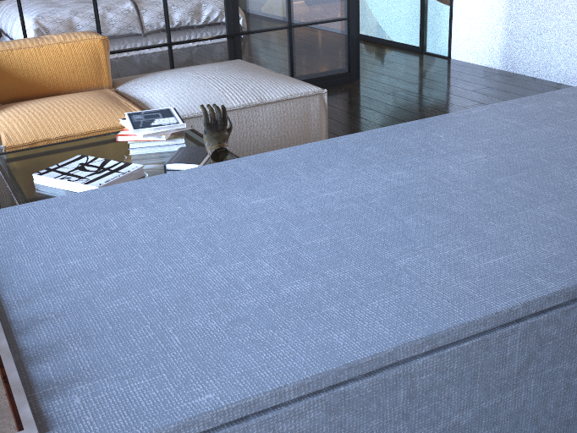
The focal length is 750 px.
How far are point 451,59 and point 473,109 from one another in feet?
15.2

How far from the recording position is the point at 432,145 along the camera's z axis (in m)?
1.26

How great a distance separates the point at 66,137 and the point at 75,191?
0.88 meters

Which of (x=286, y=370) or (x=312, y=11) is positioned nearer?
(x=286, y=370)

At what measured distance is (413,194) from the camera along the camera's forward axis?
1061 mm

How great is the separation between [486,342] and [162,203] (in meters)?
0.52

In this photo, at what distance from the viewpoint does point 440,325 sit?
74 cm

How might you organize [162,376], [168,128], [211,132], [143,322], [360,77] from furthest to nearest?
[360,77], [168,128], [211,132], [143,322], [162,376]

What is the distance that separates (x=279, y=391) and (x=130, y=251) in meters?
0.35

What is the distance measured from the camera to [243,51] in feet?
16.1

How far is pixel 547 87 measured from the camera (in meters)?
4.93

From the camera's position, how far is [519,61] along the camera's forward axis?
17.3 ft

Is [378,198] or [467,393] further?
[378,198]

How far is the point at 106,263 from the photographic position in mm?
903

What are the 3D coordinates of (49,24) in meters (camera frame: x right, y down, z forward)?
(-1.37, -1.10, 4.28)

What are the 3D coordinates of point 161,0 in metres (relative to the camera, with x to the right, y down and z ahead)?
(-0.77, -1.31, 4.54)

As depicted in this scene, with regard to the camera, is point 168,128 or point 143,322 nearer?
point 143,322

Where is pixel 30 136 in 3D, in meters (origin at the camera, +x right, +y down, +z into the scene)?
(-1.10, -0.34, 3.16)

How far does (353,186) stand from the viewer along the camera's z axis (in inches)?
43.4

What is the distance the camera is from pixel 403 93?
196 inches

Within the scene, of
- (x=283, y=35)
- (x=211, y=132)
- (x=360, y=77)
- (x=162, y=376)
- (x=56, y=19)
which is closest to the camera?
(x=162, y=376)

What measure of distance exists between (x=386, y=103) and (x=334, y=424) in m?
4.22

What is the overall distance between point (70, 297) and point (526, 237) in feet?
1.78
